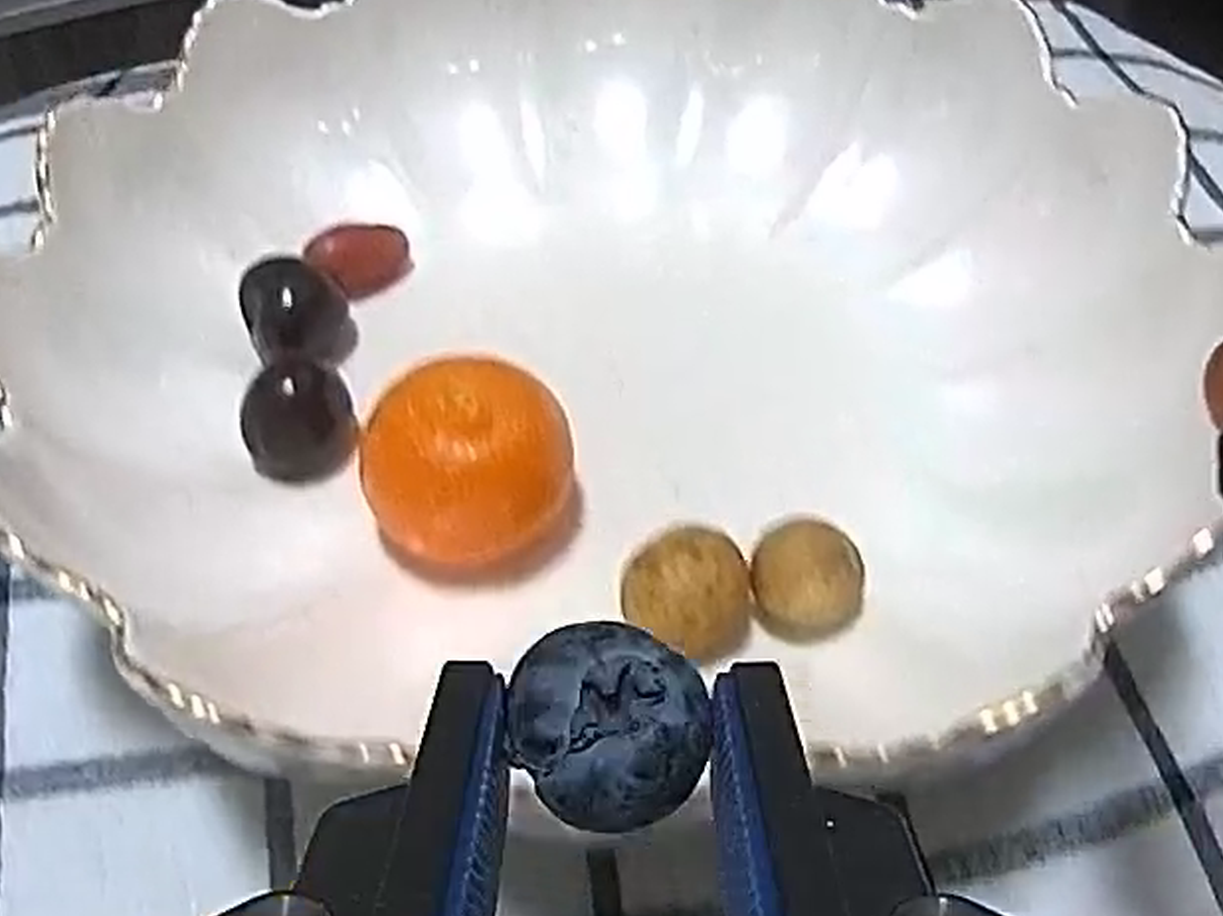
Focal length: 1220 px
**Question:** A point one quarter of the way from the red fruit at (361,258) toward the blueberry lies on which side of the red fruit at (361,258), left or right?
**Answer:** Right

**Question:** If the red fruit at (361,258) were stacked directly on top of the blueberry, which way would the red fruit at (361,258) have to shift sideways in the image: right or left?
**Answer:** Right

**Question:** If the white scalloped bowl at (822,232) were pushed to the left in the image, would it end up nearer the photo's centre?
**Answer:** Yes

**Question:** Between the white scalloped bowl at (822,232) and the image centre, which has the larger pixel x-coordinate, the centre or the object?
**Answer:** The object

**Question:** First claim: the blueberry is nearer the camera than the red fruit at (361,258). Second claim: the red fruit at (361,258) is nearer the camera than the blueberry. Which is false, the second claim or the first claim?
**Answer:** The second claim

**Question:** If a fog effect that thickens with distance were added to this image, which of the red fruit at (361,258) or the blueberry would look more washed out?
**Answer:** The red fruit

